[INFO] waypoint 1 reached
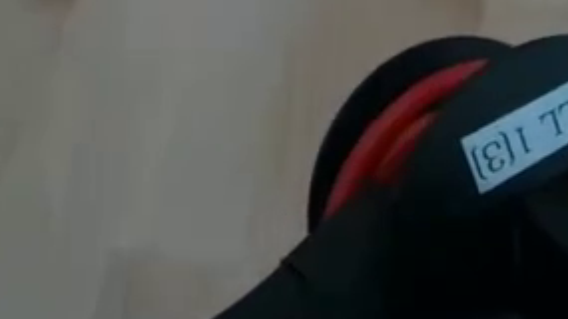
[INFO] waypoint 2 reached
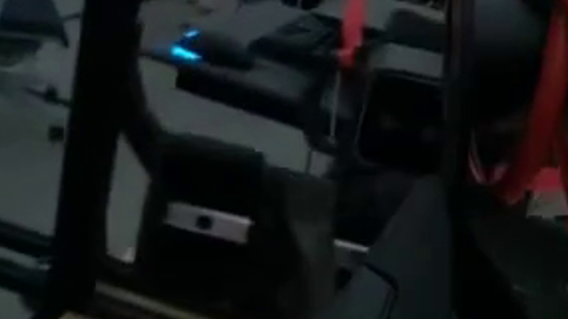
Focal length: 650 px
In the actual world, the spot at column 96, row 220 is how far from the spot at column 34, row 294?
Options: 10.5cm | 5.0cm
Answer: 10.5cm
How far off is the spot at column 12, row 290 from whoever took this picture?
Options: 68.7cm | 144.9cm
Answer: 68.7cm
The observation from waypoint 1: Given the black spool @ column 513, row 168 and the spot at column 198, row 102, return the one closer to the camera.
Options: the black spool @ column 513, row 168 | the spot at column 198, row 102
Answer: the black spool @ column 513, row 168
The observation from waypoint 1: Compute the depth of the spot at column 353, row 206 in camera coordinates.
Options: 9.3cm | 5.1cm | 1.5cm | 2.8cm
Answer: 9.3cm
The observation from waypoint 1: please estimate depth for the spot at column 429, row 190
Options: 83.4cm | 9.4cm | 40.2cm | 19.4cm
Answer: 9.4cm
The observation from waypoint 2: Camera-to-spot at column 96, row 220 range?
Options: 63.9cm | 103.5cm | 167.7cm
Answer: 63.9cm
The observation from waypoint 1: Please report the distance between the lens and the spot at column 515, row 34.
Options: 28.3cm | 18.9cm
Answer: 28.3cm
